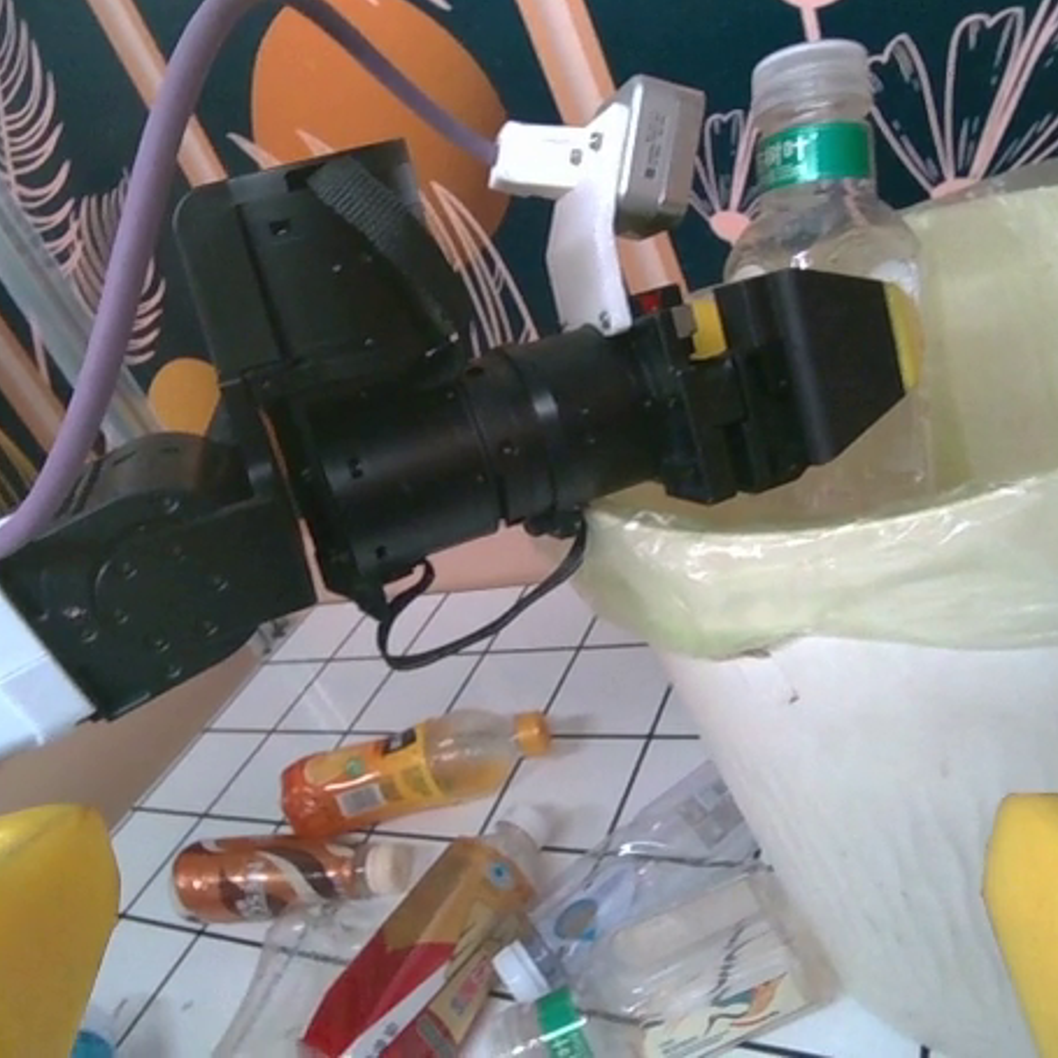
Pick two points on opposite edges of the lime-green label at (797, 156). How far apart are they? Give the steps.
True size: about 3.8 cm
Endpoints: (757, 161), (870, 147)
Size in pixels = sqrt((870 - 757)^2 + (161 - 147)^2) = 114 px
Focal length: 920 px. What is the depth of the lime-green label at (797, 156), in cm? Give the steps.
Distance from the camera = focal length * true size / size in pixels = 920 * 3.8 / 114 = 30.7 cm
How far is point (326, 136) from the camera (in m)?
0.720
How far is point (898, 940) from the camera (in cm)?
35.4
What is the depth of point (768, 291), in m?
0.271
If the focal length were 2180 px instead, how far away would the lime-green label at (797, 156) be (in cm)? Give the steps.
Distance from the camera = focal length * true size / size in pixels = 2180 * 3.8 / 114 = 72.7 cm
